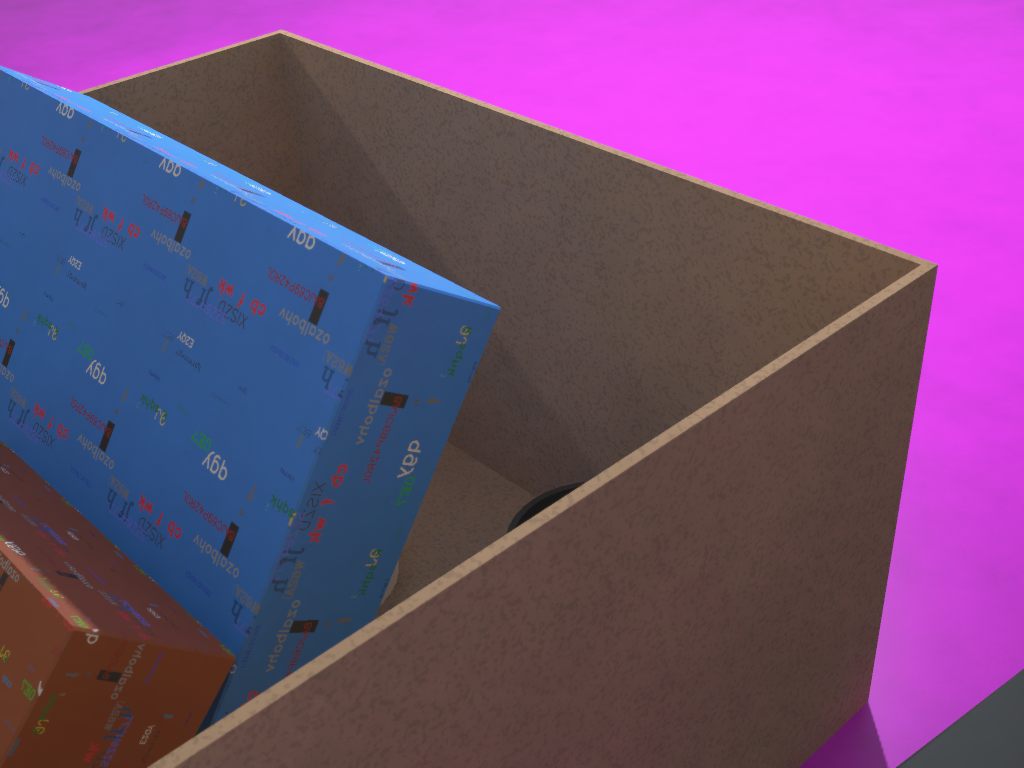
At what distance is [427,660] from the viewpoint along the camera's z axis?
0.320m

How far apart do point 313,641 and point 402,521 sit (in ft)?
0.161

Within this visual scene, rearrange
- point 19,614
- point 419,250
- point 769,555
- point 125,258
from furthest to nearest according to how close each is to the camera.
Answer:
point 419,250 → point 125,258 → point 769,555 → point 19,614

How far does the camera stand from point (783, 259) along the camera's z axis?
1.588 ft

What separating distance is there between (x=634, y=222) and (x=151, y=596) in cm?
25.4

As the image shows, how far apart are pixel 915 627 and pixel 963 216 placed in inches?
17.60

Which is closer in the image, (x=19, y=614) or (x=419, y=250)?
(x=19, y=614)

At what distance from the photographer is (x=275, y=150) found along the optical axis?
2.329ft

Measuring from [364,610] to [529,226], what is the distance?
0.751 ft

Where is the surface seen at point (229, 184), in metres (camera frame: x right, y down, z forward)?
(-0.102, -0.072, 0.454)

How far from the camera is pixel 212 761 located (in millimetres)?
279

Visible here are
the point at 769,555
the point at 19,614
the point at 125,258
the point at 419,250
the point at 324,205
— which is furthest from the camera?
the point at 324,205

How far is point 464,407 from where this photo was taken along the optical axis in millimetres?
702

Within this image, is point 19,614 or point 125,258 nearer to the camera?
point 19,614

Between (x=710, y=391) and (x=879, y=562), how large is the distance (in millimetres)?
100

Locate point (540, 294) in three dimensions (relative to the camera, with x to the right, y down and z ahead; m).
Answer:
(0.014, -0.043, 0.607)

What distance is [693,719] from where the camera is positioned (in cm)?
44.2

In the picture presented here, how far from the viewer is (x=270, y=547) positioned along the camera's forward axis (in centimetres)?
39.3

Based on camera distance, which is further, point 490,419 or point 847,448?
point 490,419

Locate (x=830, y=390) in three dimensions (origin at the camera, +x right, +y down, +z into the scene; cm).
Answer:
(10.6, 0.2, 41.8)

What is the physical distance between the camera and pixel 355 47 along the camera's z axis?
1327 millimetres

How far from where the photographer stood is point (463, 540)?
25.94 inches

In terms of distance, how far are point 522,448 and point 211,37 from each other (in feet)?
2.884
